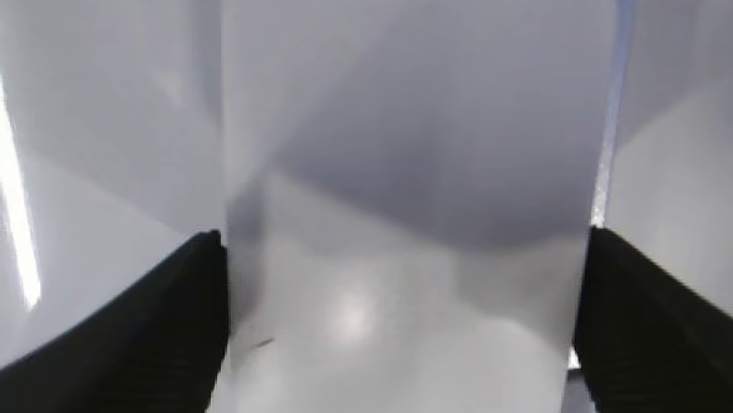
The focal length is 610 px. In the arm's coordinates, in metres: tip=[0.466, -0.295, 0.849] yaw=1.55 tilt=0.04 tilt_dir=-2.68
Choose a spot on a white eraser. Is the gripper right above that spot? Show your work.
White eraser: pixel (414, 175)
Going straight down, the gripper lands at: (398, 268)
Offset right in the image ≈ 0.002 m
Offset up in the image ≈ 0.026 m
Image right, in the arm's axes = (cos(yaw), sin(yaw)) = (cos(1.55), sin(1.55)) = (0.021, 1.000)
Image up, in the arm's axes = (-sin(yaw), cos(yaw)) = (-1.000, 0.021)
Move = offset right × image right + offset up × image up = 0.002 × (0.021, 1.000) + 0.026 × (-1.000, 0.021) = (-0.026, 0.003) m
Target = tip + move = (0.466, -0.295) + (-0.026, 0.003) = (0.440, -0.292) m
Length of the move = √((-0.026)² + 0.003²) = 0.026 m
Lined up (within 0.02 m)? 0.026 ≥ 0.02, so no
